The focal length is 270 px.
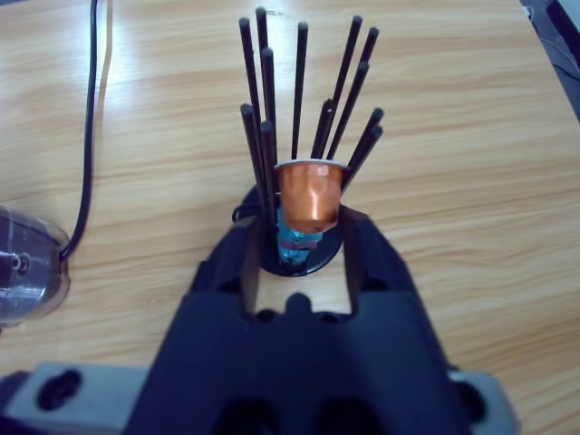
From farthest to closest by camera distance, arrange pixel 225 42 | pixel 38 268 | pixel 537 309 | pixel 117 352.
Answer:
pixel 225 42 > pixel 537 309 > pixel 117 352 > pixel 38 268

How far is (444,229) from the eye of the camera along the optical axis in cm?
29.1

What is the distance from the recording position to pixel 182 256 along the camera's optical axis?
0.265m

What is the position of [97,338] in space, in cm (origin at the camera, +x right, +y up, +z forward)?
(-18.2, -9.9, 24.2)

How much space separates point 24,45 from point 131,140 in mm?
204

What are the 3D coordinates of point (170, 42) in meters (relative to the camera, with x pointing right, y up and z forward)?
(-0.153, 0.227, 0.322)

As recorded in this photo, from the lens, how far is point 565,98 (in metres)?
0.348

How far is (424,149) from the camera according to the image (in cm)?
31.3

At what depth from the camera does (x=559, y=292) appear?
28.4cm

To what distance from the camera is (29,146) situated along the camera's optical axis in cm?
28.0

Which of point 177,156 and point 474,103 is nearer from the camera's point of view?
point 177,156

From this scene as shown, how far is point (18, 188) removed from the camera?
0.269 meters

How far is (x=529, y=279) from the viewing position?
28.5 cm

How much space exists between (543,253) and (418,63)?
0.270 metres

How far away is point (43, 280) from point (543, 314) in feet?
1.571

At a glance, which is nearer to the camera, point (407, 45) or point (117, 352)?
point (117, 352)

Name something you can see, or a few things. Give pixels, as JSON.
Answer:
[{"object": "black capsule rack", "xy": [295, 129]}, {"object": "copper capsule", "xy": [310, 191]}, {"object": "black cable", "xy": [91, 109]}]

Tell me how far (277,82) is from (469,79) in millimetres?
247
